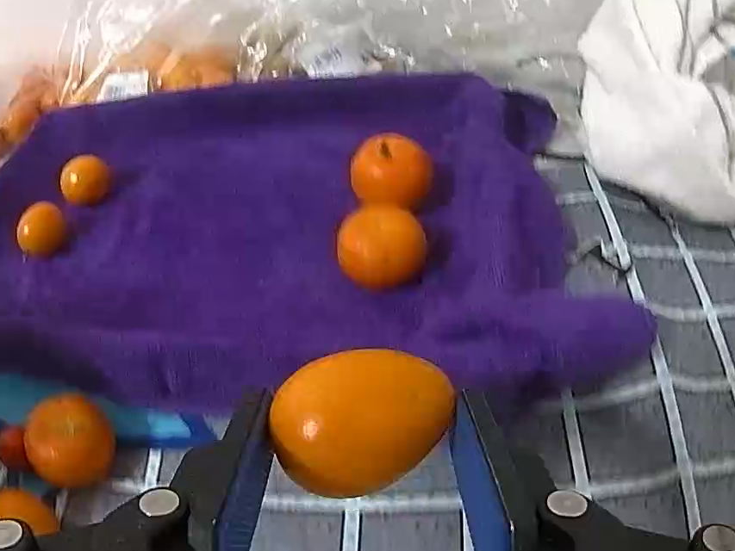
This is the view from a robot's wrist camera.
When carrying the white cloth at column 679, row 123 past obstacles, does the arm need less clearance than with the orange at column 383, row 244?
no
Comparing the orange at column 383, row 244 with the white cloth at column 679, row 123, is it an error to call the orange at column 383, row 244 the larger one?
yes
